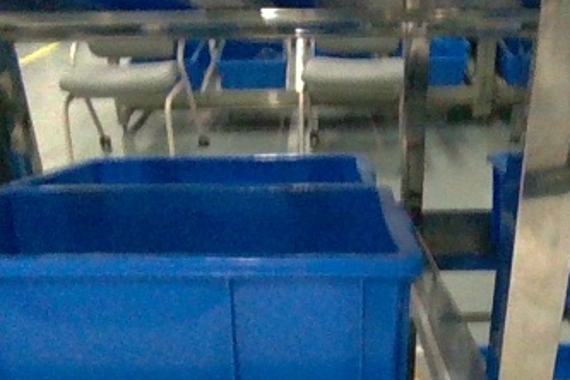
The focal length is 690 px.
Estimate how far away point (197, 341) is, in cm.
52.5
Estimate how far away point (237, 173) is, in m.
1.139
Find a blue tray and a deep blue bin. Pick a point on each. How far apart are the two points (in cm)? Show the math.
Blue tray: at (274, 168), depth ≈ 112.7 cm
Deep blue bin: at (127, 320), depth ≈ 51.8 cm
Gap in the image plane ≈ 21.1 cm
Depth gap = 112.7 - 51.8 = 60.9 cm
Total distance = sqrt(gap in the image plane^2 + depth gap^2) = sqrt(21.1^2 + 60.9^2) = 64.5 cm
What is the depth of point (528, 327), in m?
0.456
